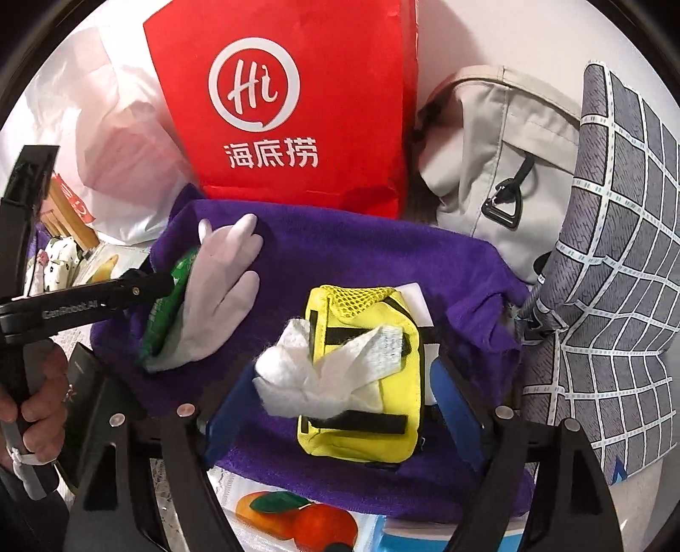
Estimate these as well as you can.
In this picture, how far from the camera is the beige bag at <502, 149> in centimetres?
~15.2 cm

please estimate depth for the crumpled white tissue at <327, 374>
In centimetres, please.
~12.5 cm

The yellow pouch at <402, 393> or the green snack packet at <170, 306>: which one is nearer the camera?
the yellow pouch

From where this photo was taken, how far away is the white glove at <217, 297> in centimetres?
~19.4 cm

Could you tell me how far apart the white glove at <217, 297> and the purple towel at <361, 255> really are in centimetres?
~12.9 cm

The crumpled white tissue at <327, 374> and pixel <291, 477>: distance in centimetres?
~6.4 cm

